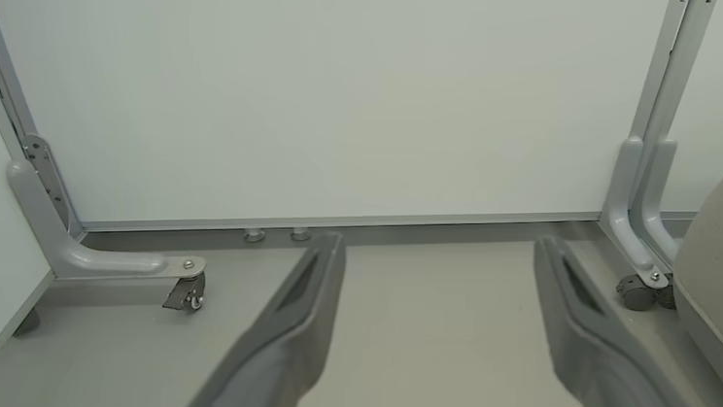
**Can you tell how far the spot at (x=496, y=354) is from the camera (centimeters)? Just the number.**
68.7

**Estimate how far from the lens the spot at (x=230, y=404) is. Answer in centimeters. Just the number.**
6.9

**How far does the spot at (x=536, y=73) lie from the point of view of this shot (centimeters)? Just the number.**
73.4

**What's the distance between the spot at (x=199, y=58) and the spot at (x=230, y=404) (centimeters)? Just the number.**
72.2

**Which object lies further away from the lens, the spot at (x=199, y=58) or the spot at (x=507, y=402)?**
spot at (x=199, y=58)

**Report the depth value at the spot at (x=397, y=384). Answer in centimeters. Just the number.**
65.6

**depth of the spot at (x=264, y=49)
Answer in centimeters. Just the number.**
71.5

